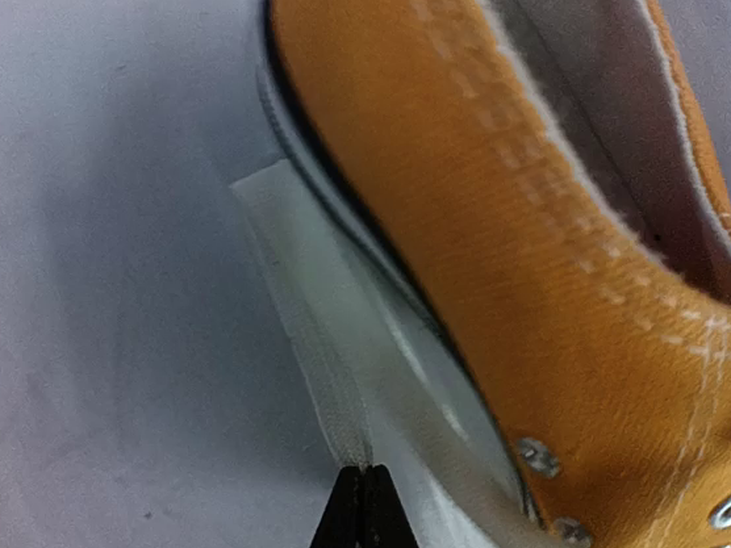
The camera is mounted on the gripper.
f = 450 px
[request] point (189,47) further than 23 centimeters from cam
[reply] no
